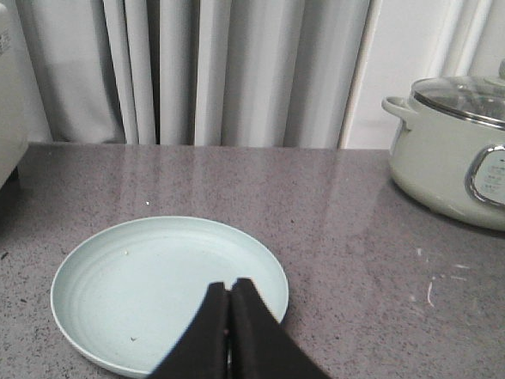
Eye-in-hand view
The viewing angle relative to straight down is 63 degrees.
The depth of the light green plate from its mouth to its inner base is 0.022 m.
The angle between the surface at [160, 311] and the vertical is 90 degrees.
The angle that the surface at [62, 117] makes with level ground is 89 degrees.
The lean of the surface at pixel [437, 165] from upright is 2 degrees.
